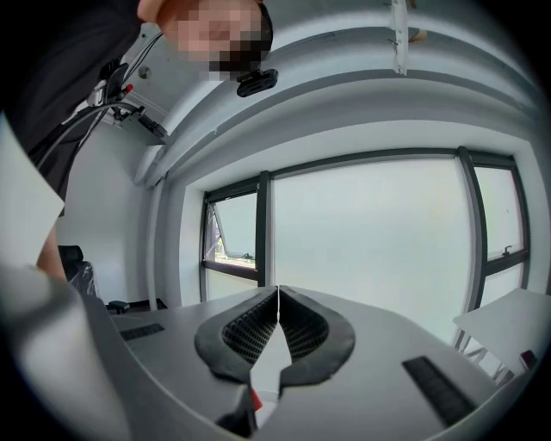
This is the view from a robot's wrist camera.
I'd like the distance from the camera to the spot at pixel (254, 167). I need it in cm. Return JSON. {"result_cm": 98.1}
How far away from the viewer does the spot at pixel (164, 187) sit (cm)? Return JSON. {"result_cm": 150.9}
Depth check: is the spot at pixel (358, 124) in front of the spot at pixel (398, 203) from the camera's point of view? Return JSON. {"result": true}
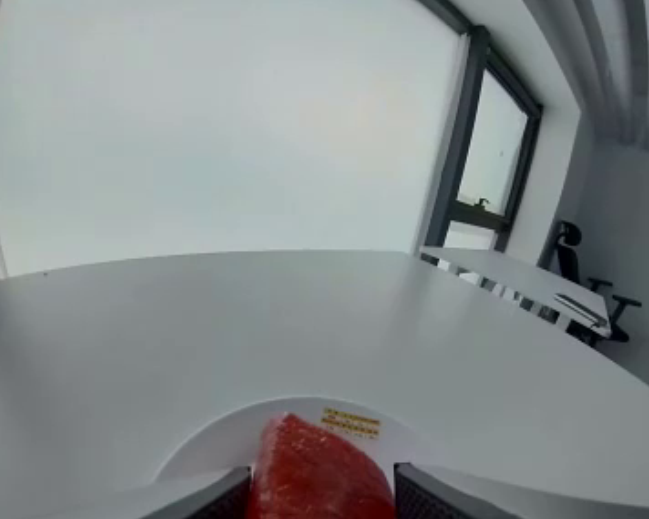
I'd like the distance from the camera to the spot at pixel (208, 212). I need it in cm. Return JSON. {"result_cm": 76.0}
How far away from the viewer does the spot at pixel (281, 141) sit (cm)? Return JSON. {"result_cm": 81.9}
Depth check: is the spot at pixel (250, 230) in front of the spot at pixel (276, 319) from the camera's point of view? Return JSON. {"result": false}
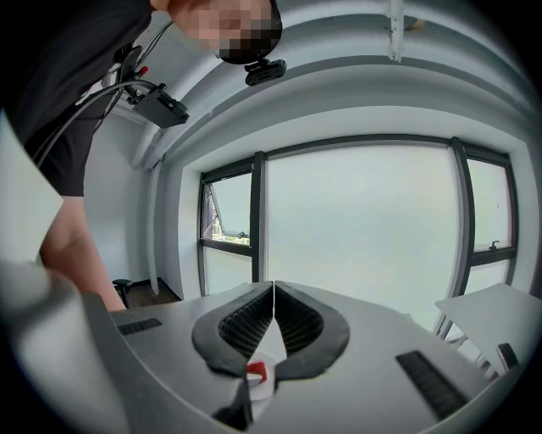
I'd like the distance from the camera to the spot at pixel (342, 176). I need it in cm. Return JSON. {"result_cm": 81.0}
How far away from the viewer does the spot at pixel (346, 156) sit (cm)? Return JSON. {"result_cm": 79.0}
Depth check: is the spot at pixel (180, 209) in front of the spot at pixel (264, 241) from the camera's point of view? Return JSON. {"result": false}
